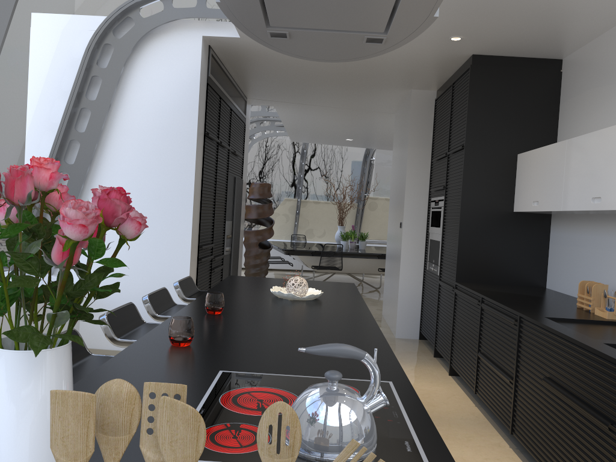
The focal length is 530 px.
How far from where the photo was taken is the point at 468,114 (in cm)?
477

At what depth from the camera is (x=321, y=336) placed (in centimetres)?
233

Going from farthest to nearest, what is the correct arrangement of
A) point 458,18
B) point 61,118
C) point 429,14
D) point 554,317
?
point 61,118, point 458,18, point 554,317, point 429,14

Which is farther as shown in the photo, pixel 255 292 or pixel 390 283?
pixel 390 283

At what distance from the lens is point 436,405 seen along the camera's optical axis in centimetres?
405

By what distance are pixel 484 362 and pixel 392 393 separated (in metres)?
2.59

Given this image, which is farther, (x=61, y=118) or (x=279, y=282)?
(x=61, y=118)

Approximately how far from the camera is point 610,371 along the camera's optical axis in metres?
2.29

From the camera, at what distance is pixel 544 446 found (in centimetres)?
288

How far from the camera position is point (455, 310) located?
4.78 m

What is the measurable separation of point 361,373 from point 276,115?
25.6 ft

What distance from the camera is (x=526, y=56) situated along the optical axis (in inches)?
186

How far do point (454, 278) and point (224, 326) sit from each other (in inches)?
119

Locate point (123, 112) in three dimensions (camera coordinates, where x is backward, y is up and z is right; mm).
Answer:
(-4752, 1053, -1642)

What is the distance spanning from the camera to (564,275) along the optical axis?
14.7ft

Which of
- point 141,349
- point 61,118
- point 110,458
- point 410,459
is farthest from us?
point 61,118

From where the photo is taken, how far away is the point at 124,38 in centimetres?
464

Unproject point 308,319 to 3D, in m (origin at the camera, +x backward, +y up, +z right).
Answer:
(-2.70, -0.45, 0.00)

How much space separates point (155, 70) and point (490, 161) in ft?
10.2

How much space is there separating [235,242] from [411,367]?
2.93 meters

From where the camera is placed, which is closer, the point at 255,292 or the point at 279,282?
the point at 255,292

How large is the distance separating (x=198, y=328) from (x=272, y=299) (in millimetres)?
939

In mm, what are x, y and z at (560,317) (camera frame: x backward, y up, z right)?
(-3225, -522, 1529)
